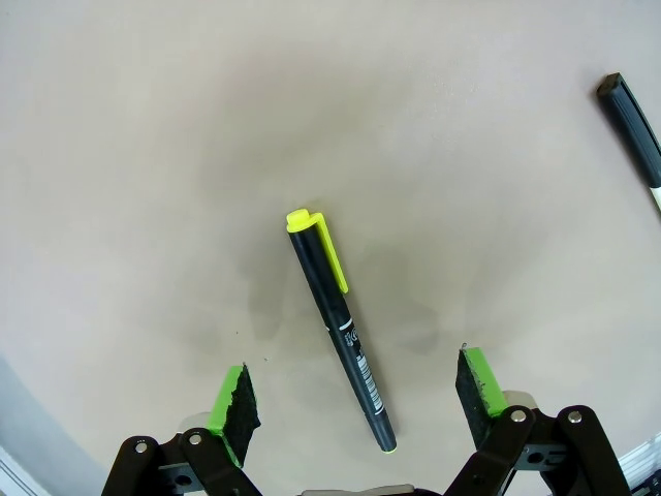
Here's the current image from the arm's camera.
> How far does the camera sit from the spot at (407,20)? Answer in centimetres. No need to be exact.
Roughly 11 centimetres.
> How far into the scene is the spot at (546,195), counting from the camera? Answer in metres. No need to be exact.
About 0.13 metres from the camera.
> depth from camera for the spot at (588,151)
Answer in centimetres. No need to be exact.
Roughly 12 centimetres.
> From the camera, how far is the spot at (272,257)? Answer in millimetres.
Roughly 147 millimetres from the viewpoint.
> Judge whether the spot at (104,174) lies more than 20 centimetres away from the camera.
No
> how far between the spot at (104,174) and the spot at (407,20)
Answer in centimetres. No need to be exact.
Around 13 centimetres.
